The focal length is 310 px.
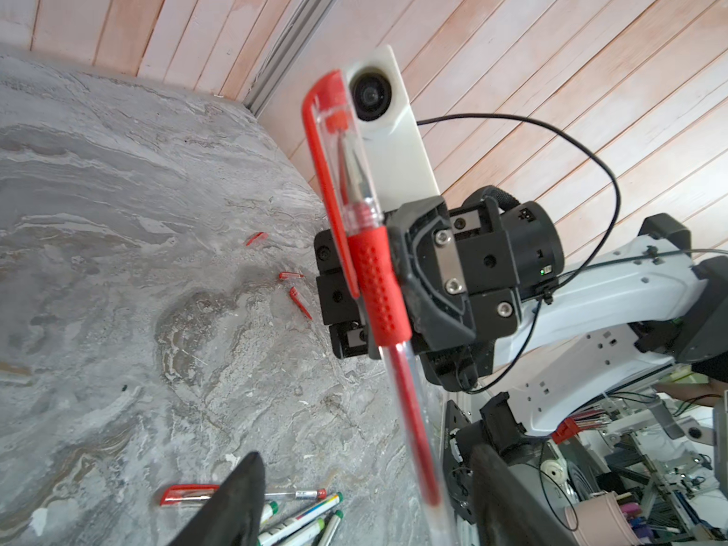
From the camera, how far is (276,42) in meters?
0.658

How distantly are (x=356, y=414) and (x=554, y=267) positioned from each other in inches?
11.54

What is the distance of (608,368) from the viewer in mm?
355

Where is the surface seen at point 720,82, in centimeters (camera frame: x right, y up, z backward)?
(62.2, 31.1, -54.8)

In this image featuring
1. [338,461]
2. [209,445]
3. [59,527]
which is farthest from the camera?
[338,461]

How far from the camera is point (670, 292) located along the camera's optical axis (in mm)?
267

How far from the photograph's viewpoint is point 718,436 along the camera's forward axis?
0.597 meters

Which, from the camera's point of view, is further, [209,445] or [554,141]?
[554,141]

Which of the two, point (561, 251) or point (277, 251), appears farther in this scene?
point (277, 251)

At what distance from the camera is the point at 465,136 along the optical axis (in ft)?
2.157

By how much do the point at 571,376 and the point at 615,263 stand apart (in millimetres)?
174

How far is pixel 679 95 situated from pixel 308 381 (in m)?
0.785

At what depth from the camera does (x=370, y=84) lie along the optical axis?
0.479ft

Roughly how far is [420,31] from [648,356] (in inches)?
24.33

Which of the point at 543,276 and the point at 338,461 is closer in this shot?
the point at 543,276

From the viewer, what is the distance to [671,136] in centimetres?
58.6

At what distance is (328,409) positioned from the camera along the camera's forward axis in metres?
0.374

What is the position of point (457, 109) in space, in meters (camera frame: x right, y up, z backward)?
(0.191, 0.309, -0.643)

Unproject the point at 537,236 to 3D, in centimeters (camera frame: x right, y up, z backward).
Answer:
(11.8, 2.3, -21.2)

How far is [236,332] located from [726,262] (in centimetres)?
46.2

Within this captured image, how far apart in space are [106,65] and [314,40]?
37.1cm

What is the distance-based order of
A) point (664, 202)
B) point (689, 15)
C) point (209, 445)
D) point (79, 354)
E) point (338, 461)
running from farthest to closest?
point (664, 202) → point (689, 15) → point (338, 461) → point (209, 445) → point (79, 354)

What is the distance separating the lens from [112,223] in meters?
0.308
